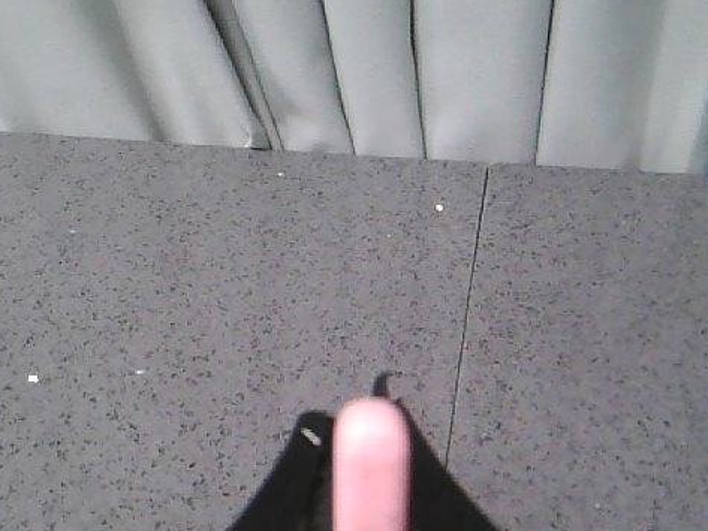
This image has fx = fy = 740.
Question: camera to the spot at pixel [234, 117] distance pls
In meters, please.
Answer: It's about 0.497 meters away.

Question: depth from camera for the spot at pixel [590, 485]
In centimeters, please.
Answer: Depth: 30.3 centimeters.

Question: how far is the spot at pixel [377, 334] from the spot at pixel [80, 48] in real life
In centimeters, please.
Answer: They're about 28.4 centimeters apart.

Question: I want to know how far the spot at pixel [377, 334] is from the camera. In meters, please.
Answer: Roughly 0.370 meters.

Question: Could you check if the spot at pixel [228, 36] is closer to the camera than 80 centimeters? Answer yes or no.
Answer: yes

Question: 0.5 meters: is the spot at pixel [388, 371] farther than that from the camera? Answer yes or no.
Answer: no

